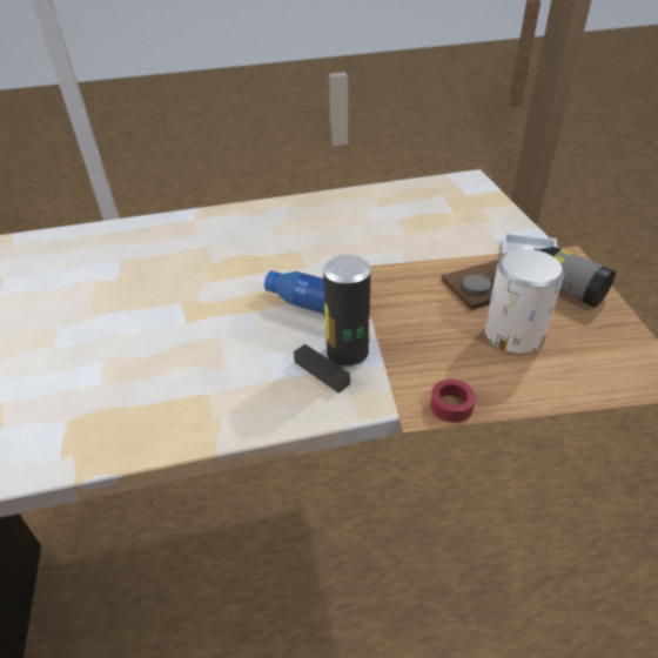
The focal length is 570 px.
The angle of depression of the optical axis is 41 deg.
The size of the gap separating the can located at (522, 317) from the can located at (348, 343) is 15.2 cm.
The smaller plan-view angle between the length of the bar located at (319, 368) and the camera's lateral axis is 44 deg.
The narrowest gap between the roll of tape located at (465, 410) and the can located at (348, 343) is 9.5 cm.
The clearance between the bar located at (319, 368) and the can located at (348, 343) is 1.0 cm.
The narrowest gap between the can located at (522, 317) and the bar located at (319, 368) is 19.0 cm.
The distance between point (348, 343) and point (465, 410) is 15.3 cm.
